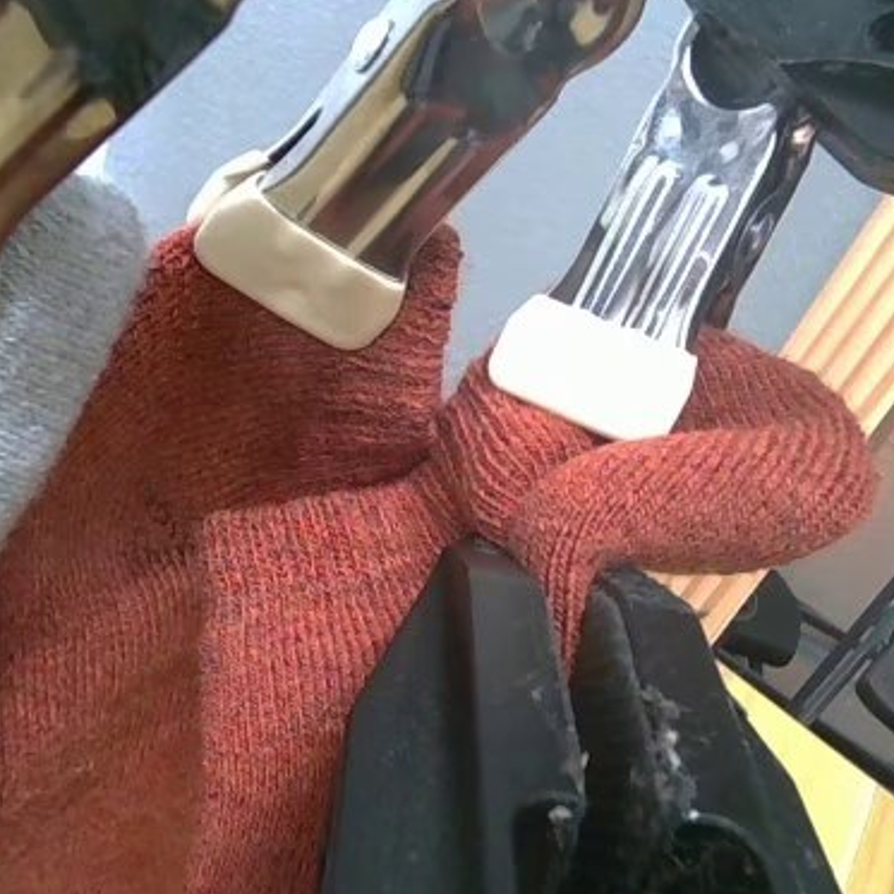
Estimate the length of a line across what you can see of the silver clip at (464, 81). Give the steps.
Real size ≈ 1.7 cm
Endpoints: (387, 9), (521, 133)
Size in the image = √((521 − 387)² + (133 − 9)²) = 183 px
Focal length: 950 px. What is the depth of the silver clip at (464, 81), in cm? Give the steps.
Distance = focal length × real size / size in the image = 950 × 1.7 / 183 = 8.8 cm
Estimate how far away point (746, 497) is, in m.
0.092
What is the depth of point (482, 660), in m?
0.070
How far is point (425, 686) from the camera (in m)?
0.073
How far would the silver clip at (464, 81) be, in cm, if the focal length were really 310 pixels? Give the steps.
Distance = focal length × real size / size in the image = 310 × 1.7 / 183 = 2.9 cm
